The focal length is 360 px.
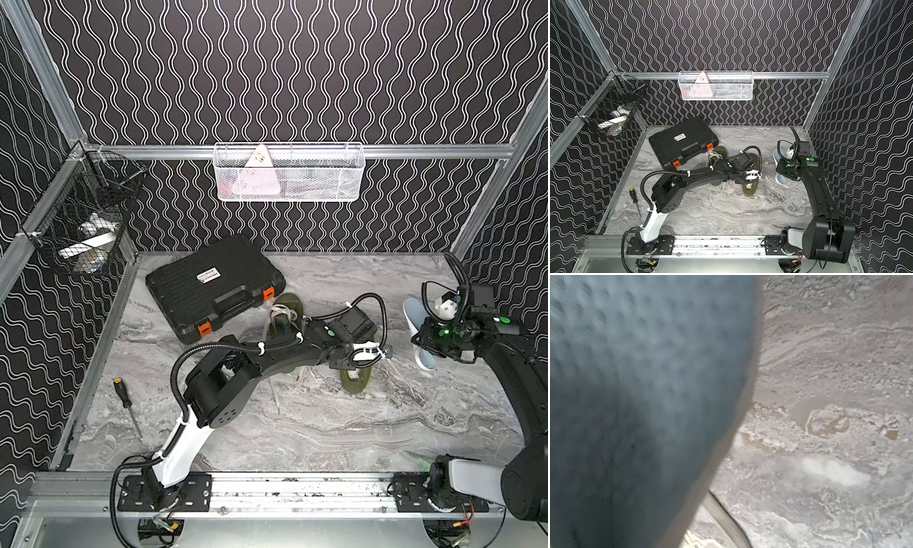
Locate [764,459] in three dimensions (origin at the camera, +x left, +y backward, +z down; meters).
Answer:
(-0.016, -0.234, 0.027)

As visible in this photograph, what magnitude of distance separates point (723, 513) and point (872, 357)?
0.388ft

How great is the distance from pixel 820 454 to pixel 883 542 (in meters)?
0.05

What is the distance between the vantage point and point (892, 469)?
0.758 feet

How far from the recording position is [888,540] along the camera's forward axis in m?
0.23

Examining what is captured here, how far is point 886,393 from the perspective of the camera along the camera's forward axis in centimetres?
22.7

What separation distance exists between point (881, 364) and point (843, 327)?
0.03 m

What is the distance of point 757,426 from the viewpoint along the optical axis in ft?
0.76

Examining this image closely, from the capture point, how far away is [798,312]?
225 mm

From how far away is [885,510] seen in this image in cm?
23.3

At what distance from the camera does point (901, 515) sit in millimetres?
233

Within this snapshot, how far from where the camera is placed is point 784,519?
9.34 inches

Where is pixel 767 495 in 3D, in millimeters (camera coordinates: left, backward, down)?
(-18, -237, 47)

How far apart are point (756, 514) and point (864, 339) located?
0.11m

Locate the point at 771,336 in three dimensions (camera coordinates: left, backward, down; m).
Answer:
(-0.020, -0.227, -0.041)

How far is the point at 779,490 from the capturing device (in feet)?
0.77
